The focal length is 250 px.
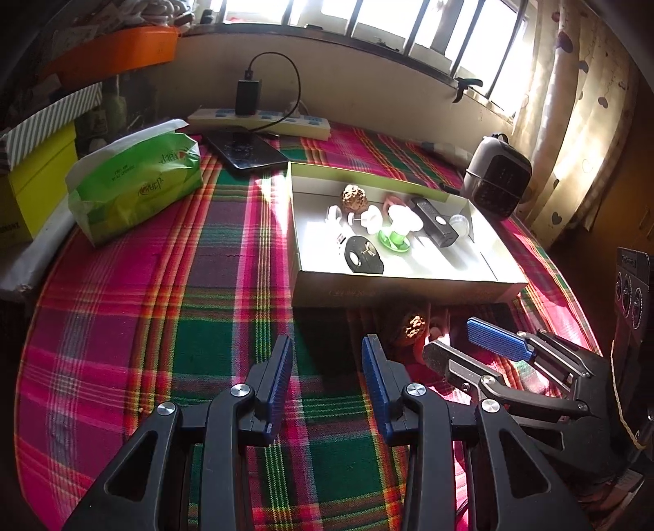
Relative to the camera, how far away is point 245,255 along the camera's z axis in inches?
7.38

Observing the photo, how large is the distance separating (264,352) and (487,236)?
0.925 feet

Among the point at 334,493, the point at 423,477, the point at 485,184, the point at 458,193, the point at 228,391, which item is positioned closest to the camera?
the point at 423,477

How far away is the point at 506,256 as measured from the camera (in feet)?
0.771

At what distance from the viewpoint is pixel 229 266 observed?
17.7 cm

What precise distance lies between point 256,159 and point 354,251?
0.191 m

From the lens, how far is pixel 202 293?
0.516 ft

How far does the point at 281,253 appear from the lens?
0.197 metres

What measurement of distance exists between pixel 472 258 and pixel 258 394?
0.277 meters

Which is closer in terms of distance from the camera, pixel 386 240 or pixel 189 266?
pixel 189 266

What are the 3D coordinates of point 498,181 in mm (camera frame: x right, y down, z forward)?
(273, -152, 311)

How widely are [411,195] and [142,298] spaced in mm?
291

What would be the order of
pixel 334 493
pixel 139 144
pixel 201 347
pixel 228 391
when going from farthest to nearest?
pixel 139 144
pixel 201 347
pixel 334 493
pixel 228 391

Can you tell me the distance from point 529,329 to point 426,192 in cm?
20.7

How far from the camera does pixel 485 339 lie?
156mm

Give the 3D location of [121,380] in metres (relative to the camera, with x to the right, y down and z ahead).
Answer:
(-0.122, 0.061, 0.104)

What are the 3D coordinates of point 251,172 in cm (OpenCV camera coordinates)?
(-8.8, -12.3, 26.7)

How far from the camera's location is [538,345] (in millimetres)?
125

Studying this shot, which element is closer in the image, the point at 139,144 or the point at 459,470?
the point at 459,470

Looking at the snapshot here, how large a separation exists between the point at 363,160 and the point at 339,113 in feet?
0.732

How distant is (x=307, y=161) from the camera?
0.317 meters

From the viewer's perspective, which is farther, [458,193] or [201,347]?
[458,193]

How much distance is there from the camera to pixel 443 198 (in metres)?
0.287
